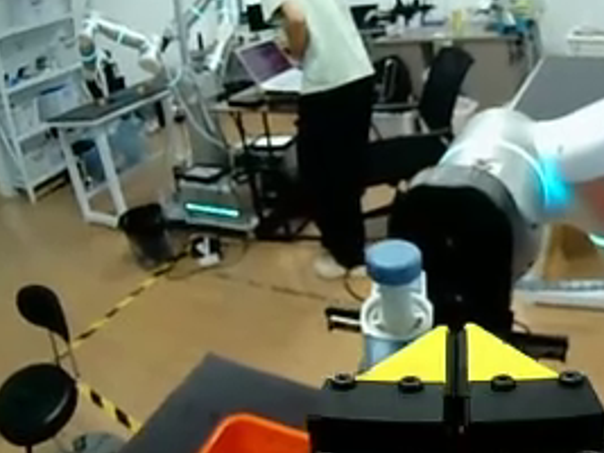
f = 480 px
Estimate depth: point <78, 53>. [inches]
169.4 inches

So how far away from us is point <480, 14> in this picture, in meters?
3.331 meters

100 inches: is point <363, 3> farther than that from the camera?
yes

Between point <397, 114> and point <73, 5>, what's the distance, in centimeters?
349.7 centimeters

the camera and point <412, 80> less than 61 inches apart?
no

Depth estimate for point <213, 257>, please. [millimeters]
2493 millimeters

